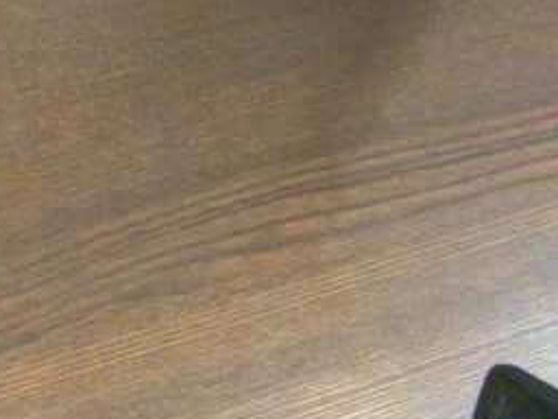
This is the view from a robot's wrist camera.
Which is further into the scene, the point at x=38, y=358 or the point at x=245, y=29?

the point at x=245, y=29

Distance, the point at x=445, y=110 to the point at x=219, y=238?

139 mm

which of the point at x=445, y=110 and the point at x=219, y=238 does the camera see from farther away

the point at x=445, y=110

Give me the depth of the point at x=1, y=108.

310 mm

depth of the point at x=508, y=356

365 mm

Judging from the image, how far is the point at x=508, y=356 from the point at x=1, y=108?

266 mm

